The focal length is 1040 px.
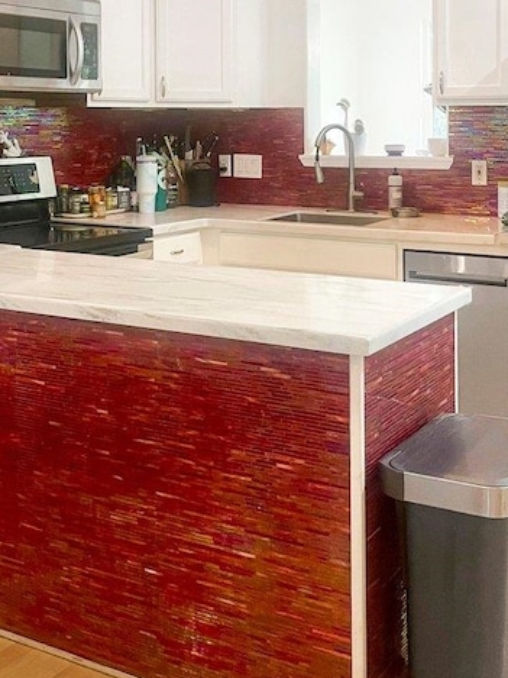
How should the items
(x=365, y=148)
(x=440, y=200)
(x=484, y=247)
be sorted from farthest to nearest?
(x=365, y=148)
(x=440, y=200)
(x=484, y=247)

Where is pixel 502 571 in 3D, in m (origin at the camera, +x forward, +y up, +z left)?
(2.12, -0.47, -0.50)

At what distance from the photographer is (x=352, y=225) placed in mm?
4663

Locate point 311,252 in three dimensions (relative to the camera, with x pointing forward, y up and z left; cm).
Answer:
(454, 38, -25)

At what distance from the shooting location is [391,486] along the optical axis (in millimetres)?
2173

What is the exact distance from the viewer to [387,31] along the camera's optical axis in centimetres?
683

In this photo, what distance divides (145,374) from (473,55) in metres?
2.47

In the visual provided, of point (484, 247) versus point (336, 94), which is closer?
point (484, 247)

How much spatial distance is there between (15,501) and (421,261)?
209 cm

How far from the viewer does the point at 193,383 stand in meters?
2.40

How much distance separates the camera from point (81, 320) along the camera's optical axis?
2562 millimetres

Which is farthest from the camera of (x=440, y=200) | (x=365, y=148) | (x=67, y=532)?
(x=365, y=148)

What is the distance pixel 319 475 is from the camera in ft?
7.37

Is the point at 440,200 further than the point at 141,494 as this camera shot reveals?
Yes

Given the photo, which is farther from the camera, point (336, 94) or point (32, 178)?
point (336, 94)

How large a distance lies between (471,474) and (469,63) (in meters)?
2.59

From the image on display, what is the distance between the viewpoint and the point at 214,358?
235 cm

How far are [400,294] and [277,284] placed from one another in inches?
13.2

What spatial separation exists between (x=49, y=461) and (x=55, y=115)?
247cm

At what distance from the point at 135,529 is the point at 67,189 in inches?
99.7

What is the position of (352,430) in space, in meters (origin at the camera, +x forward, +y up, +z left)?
(2.19, -0.19, -0.21)

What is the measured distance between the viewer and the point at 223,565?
2.42 meters

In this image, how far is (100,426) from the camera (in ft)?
8.43
